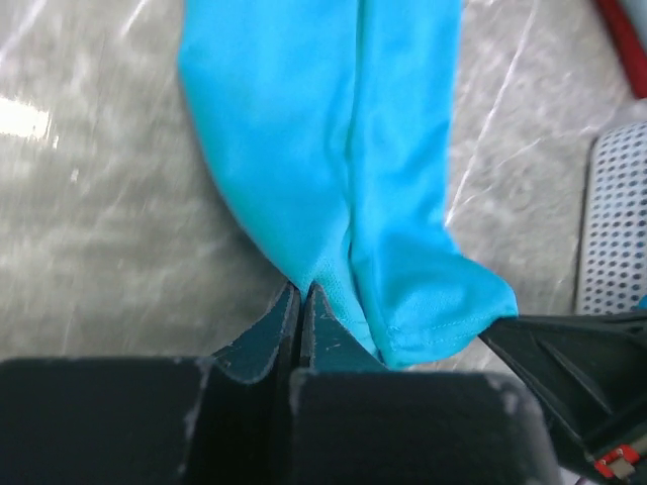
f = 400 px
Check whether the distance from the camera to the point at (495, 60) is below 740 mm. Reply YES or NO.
YES
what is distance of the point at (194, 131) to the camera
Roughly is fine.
About 21 cm
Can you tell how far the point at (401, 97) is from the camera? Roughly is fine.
About 28 cm
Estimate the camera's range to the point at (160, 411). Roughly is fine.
About 3 cm
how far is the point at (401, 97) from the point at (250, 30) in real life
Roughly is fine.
About 12 cm
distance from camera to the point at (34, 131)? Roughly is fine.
About 17 cm
